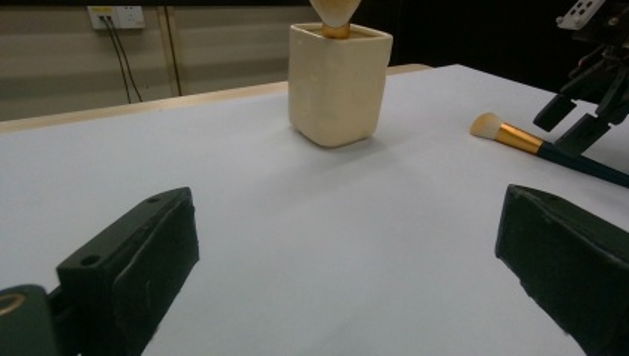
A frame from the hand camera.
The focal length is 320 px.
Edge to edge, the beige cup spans 9.5 centimeters.
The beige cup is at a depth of 28.3 centimeters.
